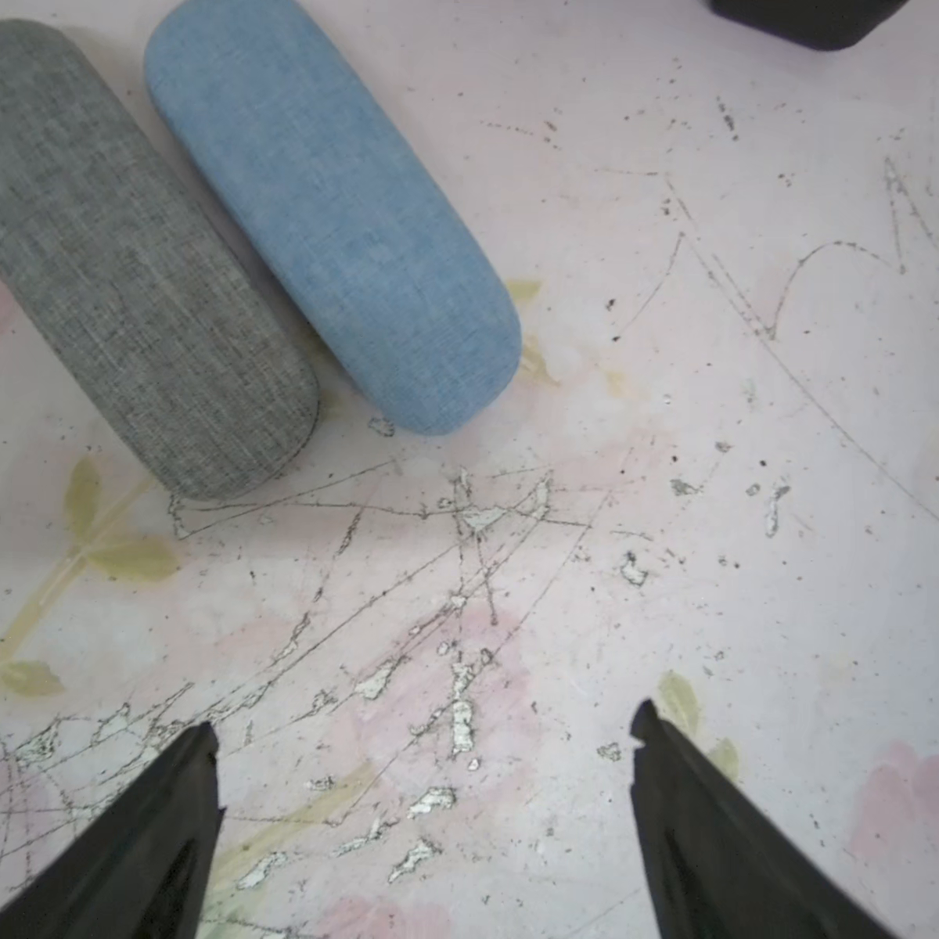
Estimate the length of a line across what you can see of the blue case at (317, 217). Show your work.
Actual size ≈ 5.9 cm
Opposite edges: (261, 258), (411, 149)
Size in the image = √((411 − 261)² + (258 − 149)²) = 185 px
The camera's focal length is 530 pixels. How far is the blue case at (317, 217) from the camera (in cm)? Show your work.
Distance = focal length × actual size / size in the image = 530 × 5.9 / 185 = 16.9 cm
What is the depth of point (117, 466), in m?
0.19
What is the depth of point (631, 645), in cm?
20.5
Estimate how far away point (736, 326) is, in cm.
22.2
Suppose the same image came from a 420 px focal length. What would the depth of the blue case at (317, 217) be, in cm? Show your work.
Distance = focal length × actual size / size in the image = 420 × 5.9 / 185 = 13.4 cm
